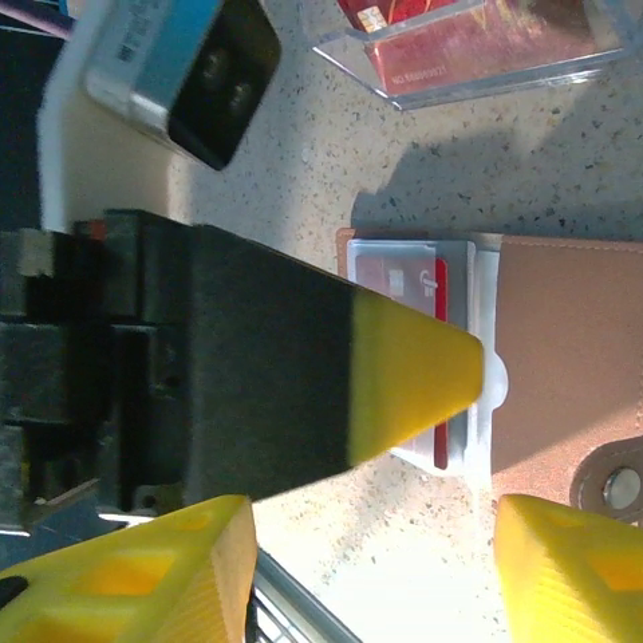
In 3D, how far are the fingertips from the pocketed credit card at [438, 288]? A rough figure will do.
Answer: 120 mm
